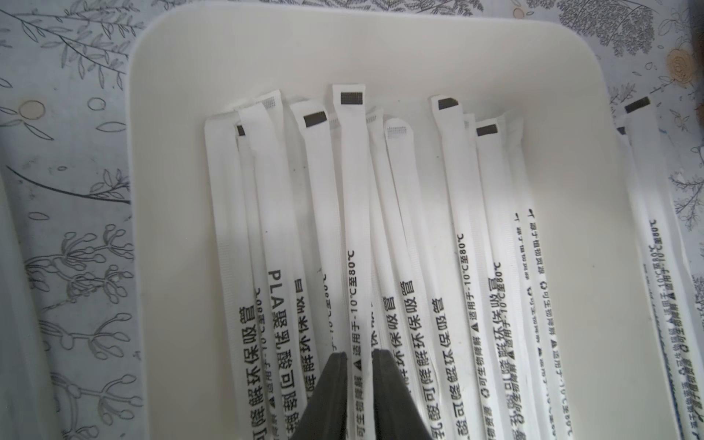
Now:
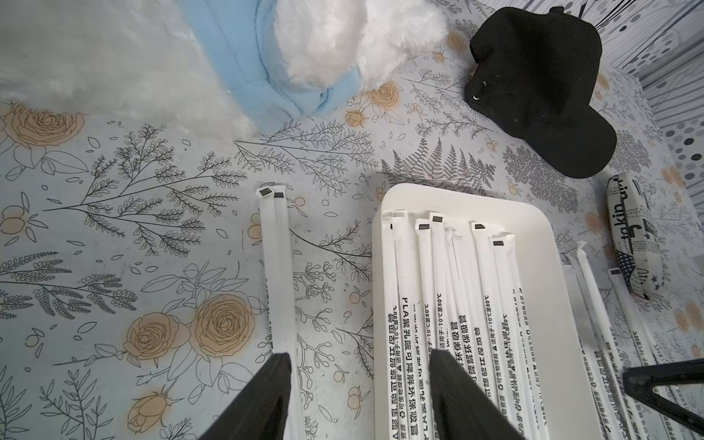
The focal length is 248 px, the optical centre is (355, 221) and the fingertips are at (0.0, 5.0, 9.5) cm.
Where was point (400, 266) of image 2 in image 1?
[264, 209]
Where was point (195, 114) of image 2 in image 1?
out of view
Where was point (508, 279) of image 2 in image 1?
[506, 196]
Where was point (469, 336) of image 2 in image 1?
[421, 316]
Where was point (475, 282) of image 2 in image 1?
[436, 214]
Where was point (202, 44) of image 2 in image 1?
out of view
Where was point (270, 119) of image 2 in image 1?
out of view
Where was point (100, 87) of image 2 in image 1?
out of view
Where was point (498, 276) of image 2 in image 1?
[484, 194]
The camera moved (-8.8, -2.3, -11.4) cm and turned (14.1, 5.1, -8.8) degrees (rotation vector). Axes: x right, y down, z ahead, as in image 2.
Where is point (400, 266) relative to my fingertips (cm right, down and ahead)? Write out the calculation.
Match in image 1: (264, 209)
Lens distortion: small
With the camera's turn undone = (264, 209) rotated by (-14.1, -5.1, 8.8) degrees = (235, 255)
Shift in x = 235 - 400 = -165 px
Pixels from centre = 235 - 355 = -120 px
Depth = (focal length × move right - pixels from centre × move ahead) / shift = (248 × (-8.8) - (-120) × (-11.4)) / (-165) = (-2182.4 - 1368) / (-165) = -3550.4 / (-165) = 21.5 cm
Right of the camera ≈ 3.9 cm
Down from the camera ≈ 3.6 cm
From the fingertips = (right, down, depth) - fingertips = (3.9, 3.6, 21.5) - (0.0, 5.0, 9.5) = (3.9, -1.4, 12.0) cm
Is that point where the fingertips would close? no
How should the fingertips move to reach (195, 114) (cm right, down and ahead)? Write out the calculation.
Match in image 1: out of view, so can't triangulate
Estimated depth ≈ 14.4 cm
Right of the camera ≈ -9.4 cm
Down from the camera ≈ -5.8 cm
From the fingertips = (right, down, depth) - fingertips = (-9.4, -5.8, 14.4) - (0.0, 5.0, 9.5) = (-9.4, -10.8, 4.9) cm
Is that point where the fingertips would close? no
